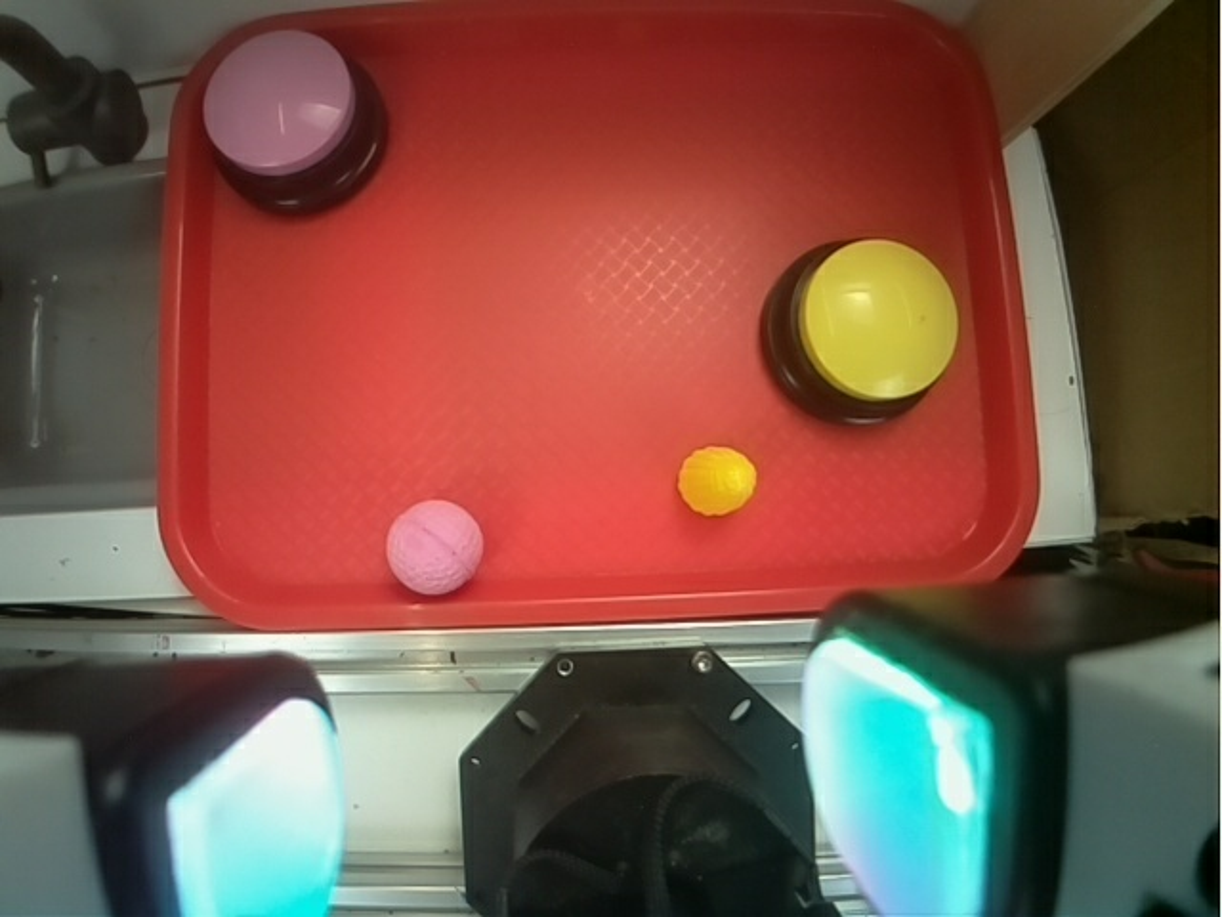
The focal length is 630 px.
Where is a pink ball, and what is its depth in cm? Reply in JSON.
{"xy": [434, 547], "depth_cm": 26.3}
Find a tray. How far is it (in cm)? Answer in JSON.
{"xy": [571, 287], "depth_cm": 30.1}
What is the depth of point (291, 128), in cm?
27.1
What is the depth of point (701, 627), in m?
0.286
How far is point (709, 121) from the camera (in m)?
0.307
